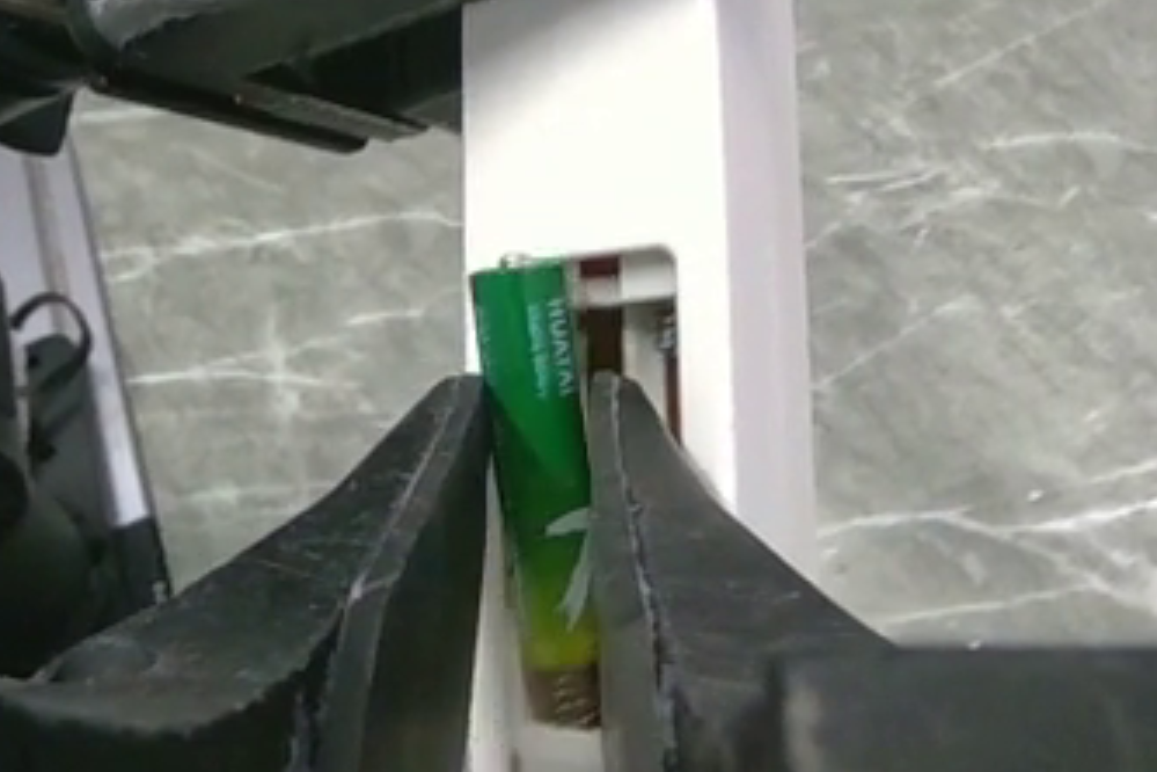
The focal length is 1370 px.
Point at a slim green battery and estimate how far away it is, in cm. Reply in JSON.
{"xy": [526, 300], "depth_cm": 14.2}
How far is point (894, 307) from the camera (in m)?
0.442
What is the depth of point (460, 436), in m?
0.124
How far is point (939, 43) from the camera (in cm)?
51.3
